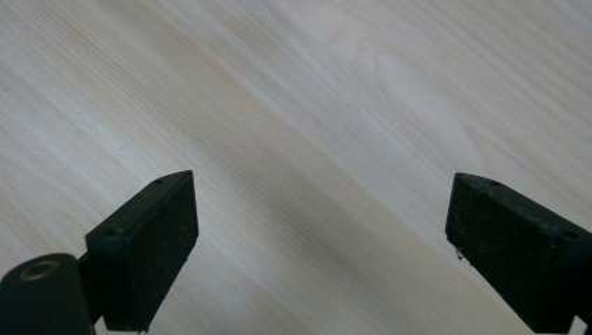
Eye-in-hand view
The surface at column 222, row 133 appears at a camera distance of 18 cm.
Looking through the camera, the surface at column 284, row 175 is about 18 cm away.
Seen from the camera, the surface at column 282, row 133 lies at a depth of 18 cm.
From where the picture was taken, the surface at column 501, row 141 is about 18 cm away.
From the lens, the surface at column 351, row 109 is about 18 cm away.
The straight-line distance between the surface at column 73, row 63 and the surface at column 351, row 109 is 16 cm.
In camera coordinates, the surface at column 70, row 28 has a depth of 18 cm.
